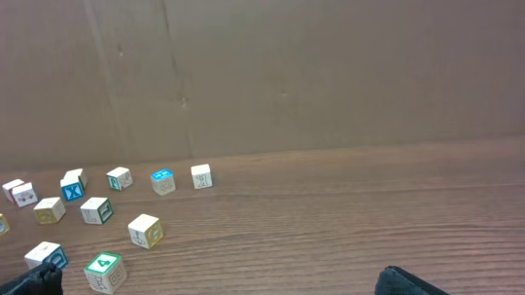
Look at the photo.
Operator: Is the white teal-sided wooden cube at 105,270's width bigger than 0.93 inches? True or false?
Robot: True
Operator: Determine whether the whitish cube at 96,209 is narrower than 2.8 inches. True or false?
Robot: True
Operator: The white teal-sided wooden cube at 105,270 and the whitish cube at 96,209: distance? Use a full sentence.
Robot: Going straight from the white teal-sided wooden cube at 105,270 to the whitish cube at 96,209 covers 5.7 inches.
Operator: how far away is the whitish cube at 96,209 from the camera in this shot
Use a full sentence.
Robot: Judging by eye, the whitish cube at 96,209 is 18.1 inches from the camera.
